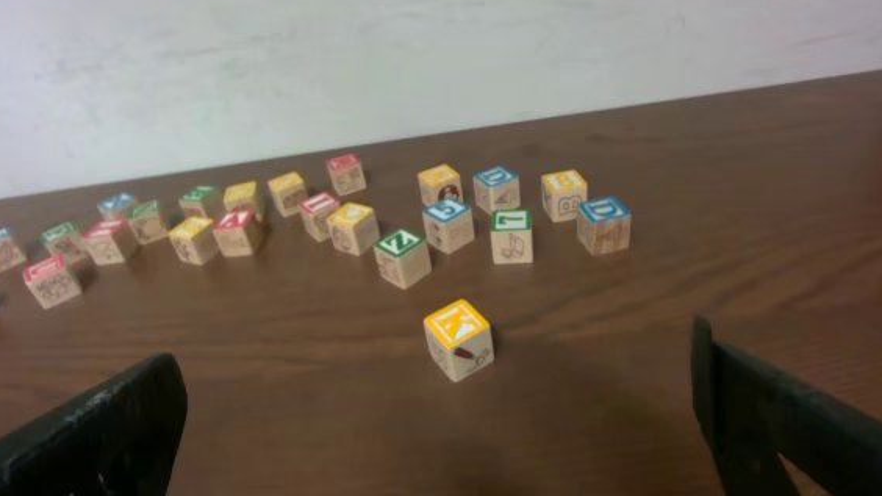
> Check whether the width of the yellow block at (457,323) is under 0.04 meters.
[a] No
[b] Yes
b
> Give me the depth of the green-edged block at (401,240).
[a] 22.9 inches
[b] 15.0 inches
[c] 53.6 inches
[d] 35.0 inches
b
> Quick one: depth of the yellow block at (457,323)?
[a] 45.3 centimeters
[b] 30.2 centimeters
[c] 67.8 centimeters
b
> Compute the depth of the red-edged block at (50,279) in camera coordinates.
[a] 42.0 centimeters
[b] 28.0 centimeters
a
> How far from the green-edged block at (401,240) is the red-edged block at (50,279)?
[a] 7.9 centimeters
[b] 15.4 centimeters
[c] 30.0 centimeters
c
